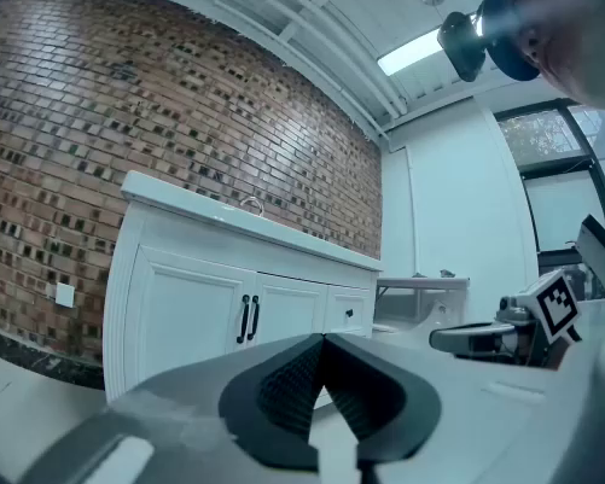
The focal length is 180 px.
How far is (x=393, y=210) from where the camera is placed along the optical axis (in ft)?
5.681

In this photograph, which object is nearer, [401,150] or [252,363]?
[252,363]

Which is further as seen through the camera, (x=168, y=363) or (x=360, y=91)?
(x=360, y=91)

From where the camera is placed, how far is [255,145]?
1.042 metres

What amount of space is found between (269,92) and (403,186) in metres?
1.518

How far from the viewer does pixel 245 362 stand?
0.234 feet

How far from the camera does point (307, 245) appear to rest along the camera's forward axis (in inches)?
23.25

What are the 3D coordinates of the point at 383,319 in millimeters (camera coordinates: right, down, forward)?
(711, 694, 1463)

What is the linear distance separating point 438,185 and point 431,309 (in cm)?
116.6

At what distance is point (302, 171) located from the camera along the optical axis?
4.082 ft

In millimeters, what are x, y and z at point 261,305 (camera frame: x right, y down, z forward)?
(-122, 188, 518)

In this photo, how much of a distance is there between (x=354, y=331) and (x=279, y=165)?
105.0 centimetres

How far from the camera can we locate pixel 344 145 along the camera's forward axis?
157.1 centimetres

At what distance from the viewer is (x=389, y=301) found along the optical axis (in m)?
1.487

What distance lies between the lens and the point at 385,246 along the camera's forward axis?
5.637 feet

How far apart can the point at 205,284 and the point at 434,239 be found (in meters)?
1.669

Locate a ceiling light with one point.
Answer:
(414, 51)
